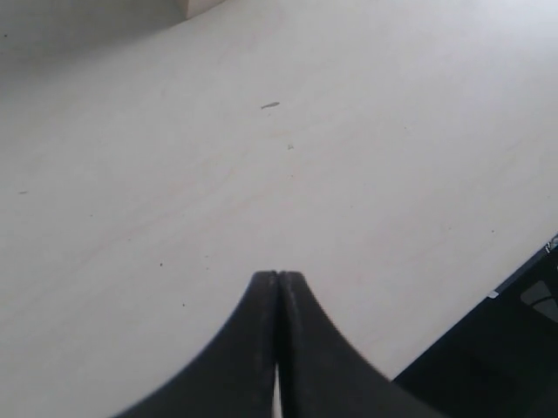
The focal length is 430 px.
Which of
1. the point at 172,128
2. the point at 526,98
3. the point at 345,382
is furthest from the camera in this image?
the point at 526,98

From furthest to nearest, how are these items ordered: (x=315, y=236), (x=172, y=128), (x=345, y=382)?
(x=315, y=236) > (x=172, y=128) > (x=345, y=382)

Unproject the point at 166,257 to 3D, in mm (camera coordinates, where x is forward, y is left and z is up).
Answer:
(274, 71, -43)

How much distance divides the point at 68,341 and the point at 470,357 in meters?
0.28

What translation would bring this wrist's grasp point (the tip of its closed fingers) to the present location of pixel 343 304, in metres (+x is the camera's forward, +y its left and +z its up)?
(0.184, -0.045, -0.049)

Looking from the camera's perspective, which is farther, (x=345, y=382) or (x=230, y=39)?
(x=230, y=39)

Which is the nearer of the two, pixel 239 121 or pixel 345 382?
pixel 345 382

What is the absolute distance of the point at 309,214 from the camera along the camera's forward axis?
300 millimetres

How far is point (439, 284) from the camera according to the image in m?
0.32

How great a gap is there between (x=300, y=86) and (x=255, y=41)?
0.04 metres

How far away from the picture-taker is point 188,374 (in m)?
0.07

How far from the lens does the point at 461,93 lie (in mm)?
338

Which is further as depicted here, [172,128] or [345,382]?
[172,128]

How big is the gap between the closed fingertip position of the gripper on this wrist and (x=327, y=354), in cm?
4.4

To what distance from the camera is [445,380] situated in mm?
321

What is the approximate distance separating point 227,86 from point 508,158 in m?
0.23

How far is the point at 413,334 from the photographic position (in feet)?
1.03

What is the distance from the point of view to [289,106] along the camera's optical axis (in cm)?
30.1

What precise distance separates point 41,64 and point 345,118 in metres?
0.20

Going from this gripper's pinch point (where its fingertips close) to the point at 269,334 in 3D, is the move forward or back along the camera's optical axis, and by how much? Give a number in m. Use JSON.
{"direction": "back", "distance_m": 0.035}

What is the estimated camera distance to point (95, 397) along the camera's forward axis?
10.21 inches

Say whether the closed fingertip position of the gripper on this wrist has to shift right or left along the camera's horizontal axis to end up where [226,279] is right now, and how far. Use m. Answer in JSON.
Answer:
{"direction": "left", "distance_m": 0.035}

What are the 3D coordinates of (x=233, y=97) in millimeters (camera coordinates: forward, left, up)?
(291, 30, 62)

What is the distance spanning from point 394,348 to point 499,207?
0.454 feet

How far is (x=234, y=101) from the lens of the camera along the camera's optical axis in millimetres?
291

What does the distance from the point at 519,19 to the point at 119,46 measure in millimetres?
312

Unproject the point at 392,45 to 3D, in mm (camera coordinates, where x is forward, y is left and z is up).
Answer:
(324, -87, 108)
